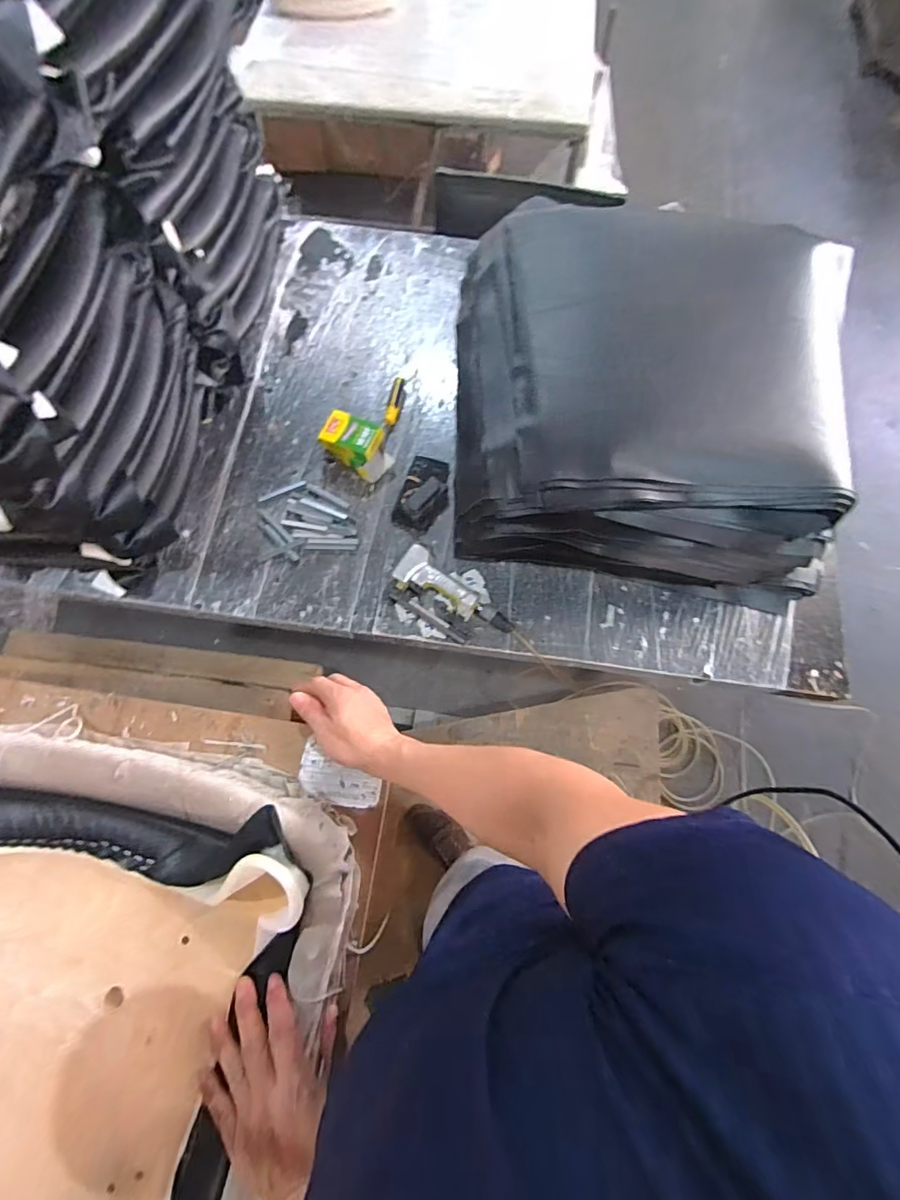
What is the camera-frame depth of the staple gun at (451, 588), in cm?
99.8
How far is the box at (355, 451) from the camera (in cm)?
109.7
